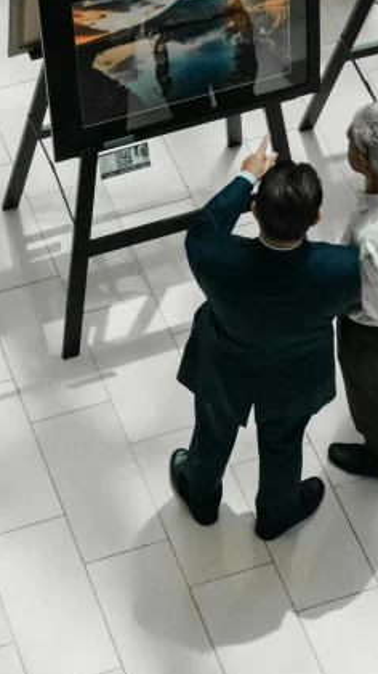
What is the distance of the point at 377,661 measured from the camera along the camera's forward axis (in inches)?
187

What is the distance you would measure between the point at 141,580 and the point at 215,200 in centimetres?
138

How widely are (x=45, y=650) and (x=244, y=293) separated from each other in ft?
4.77

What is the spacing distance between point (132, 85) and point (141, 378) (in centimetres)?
109

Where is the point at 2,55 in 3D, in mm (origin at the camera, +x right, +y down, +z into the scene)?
(-738, -1114, 6073)

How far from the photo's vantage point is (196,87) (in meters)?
4.77

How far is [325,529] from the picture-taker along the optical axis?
4991mm

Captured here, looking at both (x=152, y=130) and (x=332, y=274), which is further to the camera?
(x=152, y=130)

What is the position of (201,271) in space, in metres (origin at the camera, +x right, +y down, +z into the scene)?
(0.03, -0.17, 3.92)

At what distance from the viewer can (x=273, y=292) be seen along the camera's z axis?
3.86 meters

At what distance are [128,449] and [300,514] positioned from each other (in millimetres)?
602

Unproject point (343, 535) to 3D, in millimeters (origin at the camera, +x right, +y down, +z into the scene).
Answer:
(485, 621, 4982)

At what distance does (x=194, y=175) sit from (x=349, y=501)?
4.66 feet

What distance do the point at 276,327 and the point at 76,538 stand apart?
130 centimetres

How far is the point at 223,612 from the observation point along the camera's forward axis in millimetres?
4811

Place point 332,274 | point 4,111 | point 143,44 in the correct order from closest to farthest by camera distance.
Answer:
point 332,274 < point 143,44 < point 4,111

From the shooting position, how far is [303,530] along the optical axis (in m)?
4.98

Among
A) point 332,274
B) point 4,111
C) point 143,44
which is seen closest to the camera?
point 332,274

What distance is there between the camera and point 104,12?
4.45 m

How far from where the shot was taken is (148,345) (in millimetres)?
5361

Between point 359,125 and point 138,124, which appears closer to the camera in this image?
point 359,125

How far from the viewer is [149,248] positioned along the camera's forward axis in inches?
220
